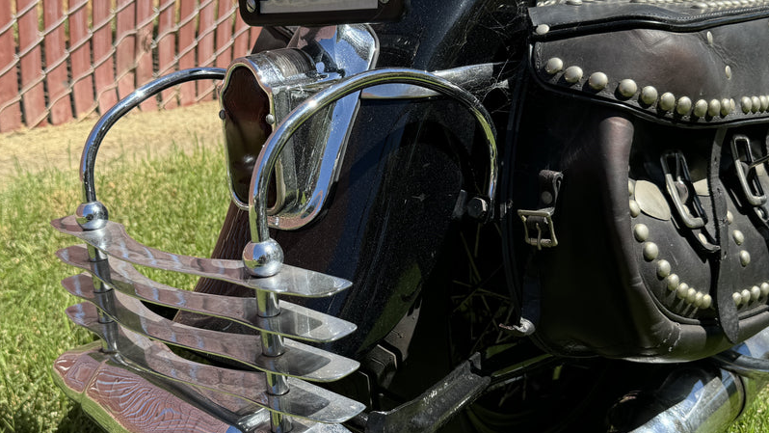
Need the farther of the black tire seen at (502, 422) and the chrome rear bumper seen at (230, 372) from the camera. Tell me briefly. The black tire is further.
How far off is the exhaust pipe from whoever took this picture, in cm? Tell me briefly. 136 centimetres from the camera.
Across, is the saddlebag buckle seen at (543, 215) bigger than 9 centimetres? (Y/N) N
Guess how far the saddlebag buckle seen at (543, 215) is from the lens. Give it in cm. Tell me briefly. Close to 119 centimetres.
